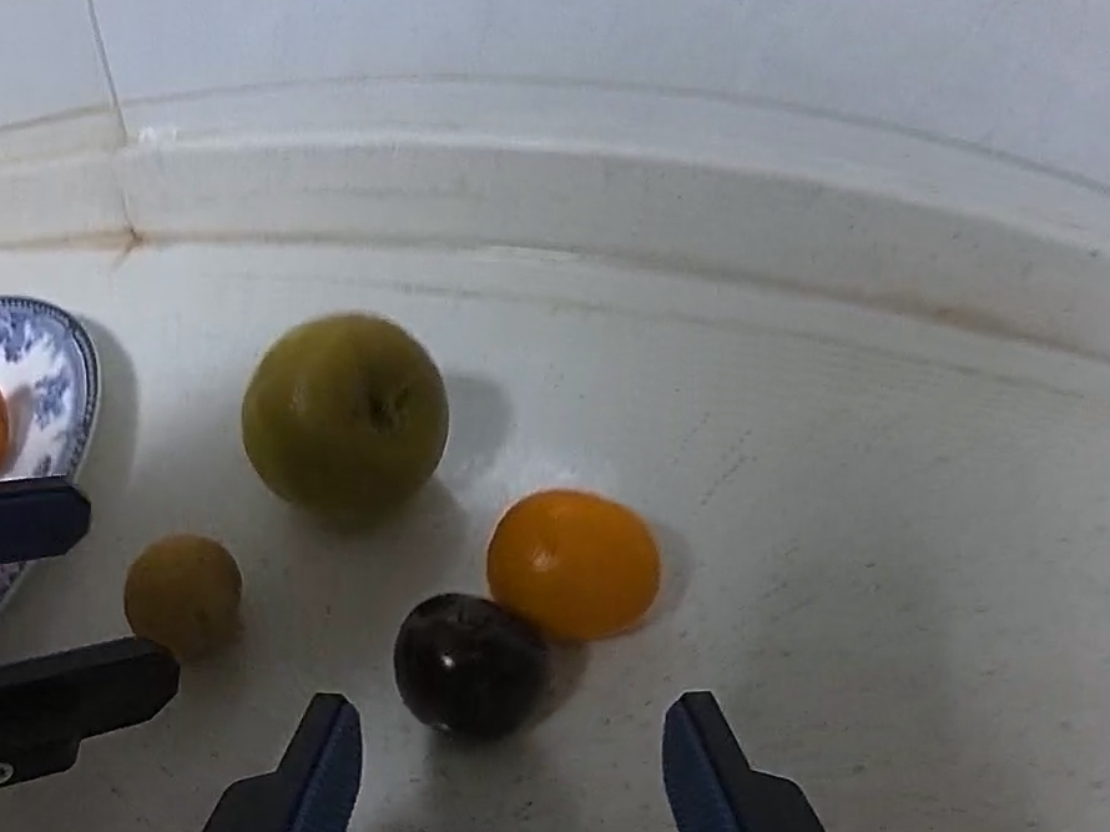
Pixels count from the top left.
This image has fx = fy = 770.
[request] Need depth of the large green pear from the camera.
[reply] 16.1 cm
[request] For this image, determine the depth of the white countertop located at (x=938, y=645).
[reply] 15.8 cm
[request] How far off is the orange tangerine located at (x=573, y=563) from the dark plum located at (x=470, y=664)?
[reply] 2.9 cm
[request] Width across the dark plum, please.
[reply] 3.0 cm
